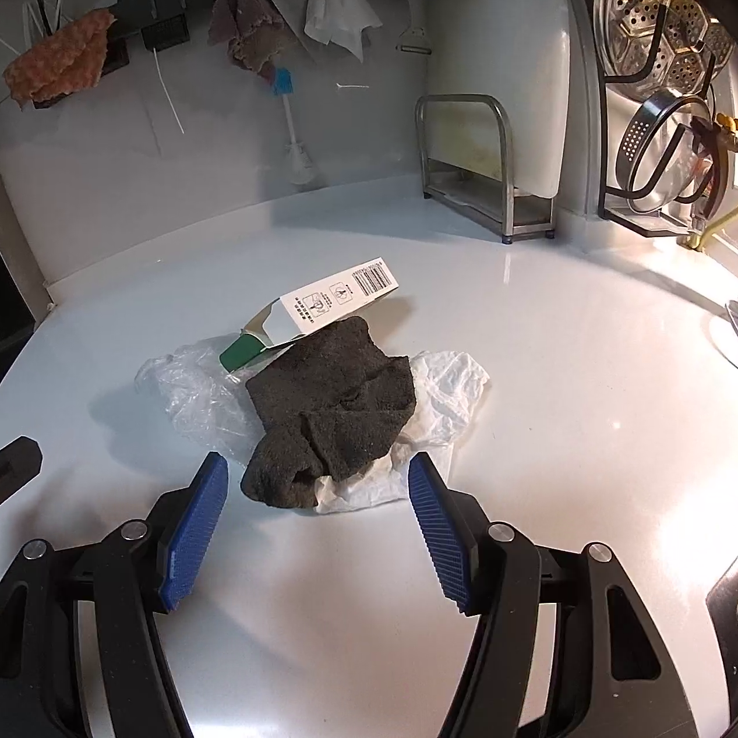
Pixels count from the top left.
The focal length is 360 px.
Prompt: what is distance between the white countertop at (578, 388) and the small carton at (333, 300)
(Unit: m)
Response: It comes to 0.17 m.

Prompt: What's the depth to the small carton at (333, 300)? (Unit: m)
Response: Roughly 0.20 m from the viewpoint.

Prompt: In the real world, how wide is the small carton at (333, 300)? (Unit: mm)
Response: I'd say 26 mm.

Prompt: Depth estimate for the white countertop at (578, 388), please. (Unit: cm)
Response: The camera is 18 cm from the white countertop at (578, 388).

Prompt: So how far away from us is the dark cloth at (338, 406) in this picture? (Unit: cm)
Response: Depth: 18 cm.

